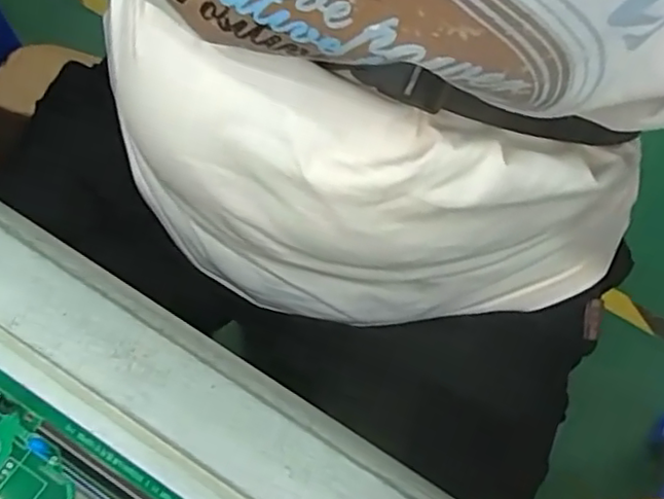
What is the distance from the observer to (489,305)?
38.9 centimetres

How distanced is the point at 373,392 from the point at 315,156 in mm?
218

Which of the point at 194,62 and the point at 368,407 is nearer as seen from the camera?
the point at 194,62

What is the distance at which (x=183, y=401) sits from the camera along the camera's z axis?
0.20 meters

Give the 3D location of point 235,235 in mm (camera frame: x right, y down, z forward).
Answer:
(-50, -7, 324)

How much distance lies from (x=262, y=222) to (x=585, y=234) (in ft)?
0.67

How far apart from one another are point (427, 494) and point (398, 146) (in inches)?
5.65

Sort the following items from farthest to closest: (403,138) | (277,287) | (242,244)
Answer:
(277,287) > (242,244) > (403,138)

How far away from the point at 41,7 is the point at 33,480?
133.8 centimetres

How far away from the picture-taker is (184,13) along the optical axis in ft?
0.82

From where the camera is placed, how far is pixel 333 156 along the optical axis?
0.893 feet

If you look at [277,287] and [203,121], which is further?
[277,287]

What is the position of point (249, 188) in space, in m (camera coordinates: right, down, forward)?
(-0.039, -0.028, 0.293)

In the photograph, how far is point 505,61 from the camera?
0.618 feet

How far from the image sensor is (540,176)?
280mm

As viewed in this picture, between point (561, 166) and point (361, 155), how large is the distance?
0.287 ft

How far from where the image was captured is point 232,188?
11.75 inches

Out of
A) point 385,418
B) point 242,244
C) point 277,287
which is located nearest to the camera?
point 242,244

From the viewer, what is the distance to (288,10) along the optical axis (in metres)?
0.21

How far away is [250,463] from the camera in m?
0.20

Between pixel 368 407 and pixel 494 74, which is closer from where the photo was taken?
pixel 494 74

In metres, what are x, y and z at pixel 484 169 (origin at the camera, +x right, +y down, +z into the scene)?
(0.063, -0.033, 0.271)
